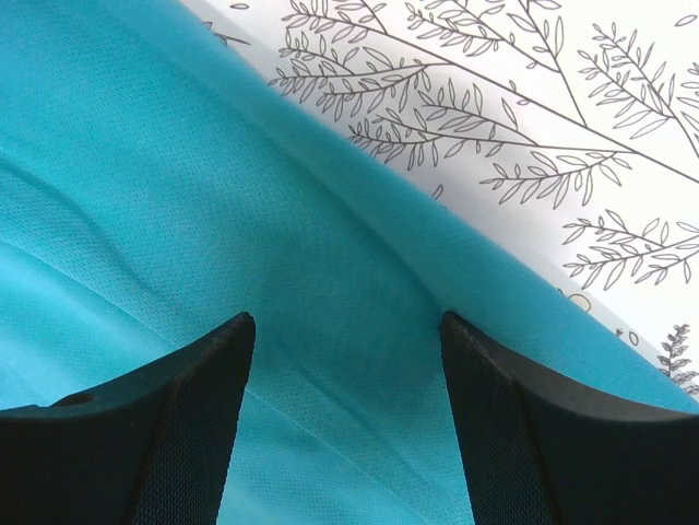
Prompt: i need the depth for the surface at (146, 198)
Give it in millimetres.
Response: 152 mm

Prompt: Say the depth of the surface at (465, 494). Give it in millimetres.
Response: 168 mm

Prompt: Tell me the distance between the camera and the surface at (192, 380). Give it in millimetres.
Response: 93 mm

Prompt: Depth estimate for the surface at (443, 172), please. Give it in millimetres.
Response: 139 mm

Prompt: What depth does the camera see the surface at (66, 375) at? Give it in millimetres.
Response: 182 mm

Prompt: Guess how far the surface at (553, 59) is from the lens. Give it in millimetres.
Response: 124 mm

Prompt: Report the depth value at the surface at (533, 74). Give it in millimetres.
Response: 126 mm

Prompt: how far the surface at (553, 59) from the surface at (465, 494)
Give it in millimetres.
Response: 157 mm

